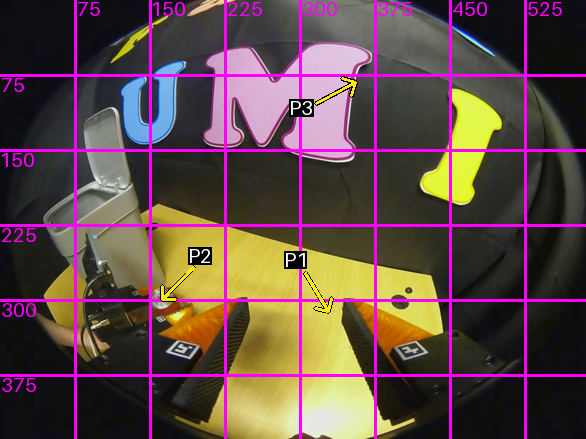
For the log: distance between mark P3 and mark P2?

About 22.3 inches

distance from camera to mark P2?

About 10.6 inches

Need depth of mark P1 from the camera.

About 16.0 inches

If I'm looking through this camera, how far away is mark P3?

About 10.2 inches

